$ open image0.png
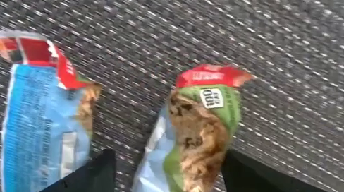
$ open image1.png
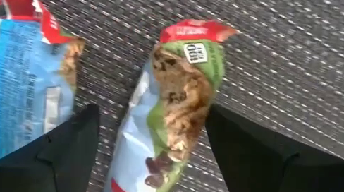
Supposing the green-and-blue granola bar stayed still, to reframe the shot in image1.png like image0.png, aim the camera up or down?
Up
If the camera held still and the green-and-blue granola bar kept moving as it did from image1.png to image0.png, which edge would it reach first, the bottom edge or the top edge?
The bottom edge
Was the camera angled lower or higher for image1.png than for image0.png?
Lower
